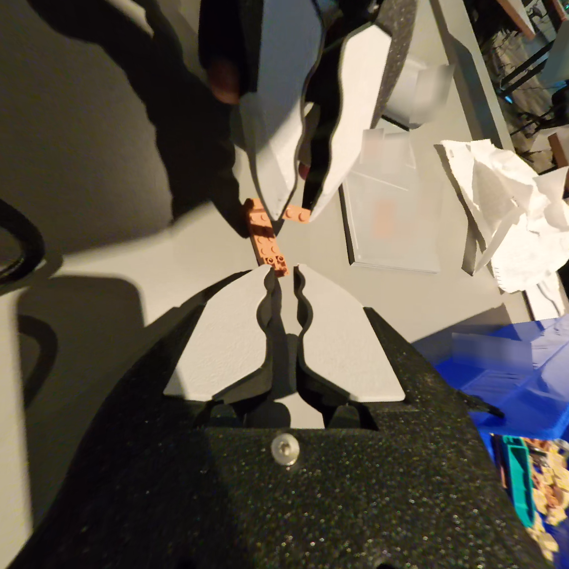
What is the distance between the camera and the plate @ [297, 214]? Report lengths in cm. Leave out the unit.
13.2
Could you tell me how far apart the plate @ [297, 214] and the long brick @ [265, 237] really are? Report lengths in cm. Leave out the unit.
3.9
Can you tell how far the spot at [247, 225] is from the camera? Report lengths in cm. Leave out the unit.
16.6
